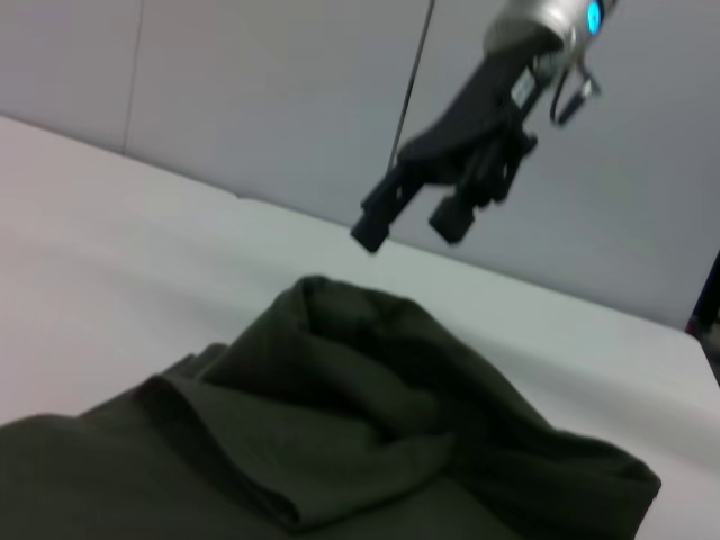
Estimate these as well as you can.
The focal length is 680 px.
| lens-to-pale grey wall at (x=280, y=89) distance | 84.5 cm |
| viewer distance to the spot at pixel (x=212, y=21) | 85.0 cm |
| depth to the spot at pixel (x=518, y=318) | 68.1 cm |
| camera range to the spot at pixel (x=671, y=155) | 73.7 cm |
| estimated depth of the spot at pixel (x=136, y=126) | 92.0 cm |
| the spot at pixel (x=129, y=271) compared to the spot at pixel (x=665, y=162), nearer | The spot at pixel (x=129, y=271) |
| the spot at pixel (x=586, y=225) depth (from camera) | 78.0 cm |
